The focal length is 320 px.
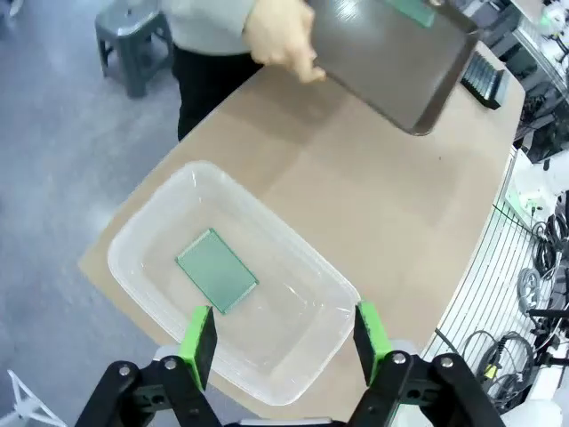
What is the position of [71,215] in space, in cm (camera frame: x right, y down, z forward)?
(-98.6, -0.6, 125.5)

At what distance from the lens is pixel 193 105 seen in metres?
0.799

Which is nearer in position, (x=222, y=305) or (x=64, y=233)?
(x=222, y=305)

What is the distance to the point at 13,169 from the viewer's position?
1212mm

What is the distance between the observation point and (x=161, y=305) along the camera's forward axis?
0.436 m

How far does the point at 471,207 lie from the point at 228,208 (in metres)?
0.533

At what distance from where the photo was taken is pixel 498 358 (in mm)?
702

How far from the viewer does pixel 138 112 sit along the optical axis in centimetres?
142.4

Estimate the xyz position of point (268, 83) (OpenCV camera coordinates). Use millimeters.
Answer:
(-34, -264, 596)

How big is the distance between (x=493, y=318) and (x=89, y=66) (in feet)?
7.006

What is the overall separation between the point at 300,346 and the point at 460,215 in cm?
44.2

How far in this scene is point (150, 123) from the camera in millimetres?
1429

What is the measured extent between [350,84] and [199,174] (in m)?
0.245

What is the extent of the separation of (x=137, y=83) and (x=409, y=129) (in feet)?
4.511

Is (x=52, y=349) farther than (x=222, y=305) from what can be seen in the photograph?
Yes

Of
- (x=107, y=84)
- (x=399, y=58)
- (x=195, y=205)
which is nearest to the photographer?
(x=399, y=58)

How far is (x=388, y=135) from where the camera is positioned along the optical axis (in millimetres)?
631

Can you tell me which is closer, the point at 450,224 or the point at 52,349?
the point at 450,224

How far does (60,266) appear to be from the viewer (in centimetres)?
119.5

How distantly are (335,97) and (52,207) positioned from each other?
136.3 centimetres

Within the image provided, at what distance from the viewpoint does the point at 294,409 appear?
0.481 m

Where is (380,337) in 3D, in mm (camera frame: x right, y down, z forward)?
(38, 48, 117)

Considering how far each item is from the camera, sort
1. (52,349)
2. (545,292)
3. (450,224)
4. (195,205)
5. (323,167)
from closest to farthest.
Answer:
(195,205) < (323,167) < (450,224) < (545,292) < (52,349)
